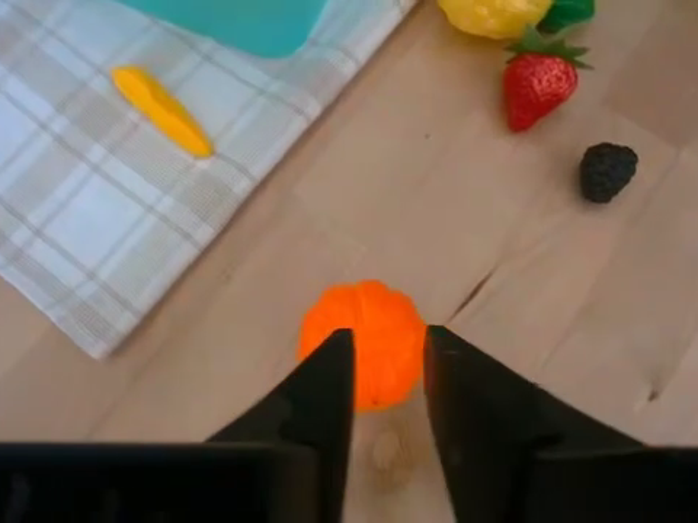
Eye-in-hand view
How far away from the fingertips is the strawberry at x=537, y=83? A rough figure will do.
approximately 17 cm
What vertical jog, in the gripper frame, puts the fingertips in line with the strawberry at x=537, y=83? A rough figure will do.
up: 6 cm
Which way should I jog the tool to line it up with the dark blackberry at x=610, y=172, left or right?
right
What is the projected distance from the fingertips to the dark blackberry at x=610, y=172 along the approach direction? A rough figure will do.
approximately 11 cm
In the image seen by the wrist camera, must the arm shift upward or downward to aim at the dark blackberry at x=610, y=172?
up
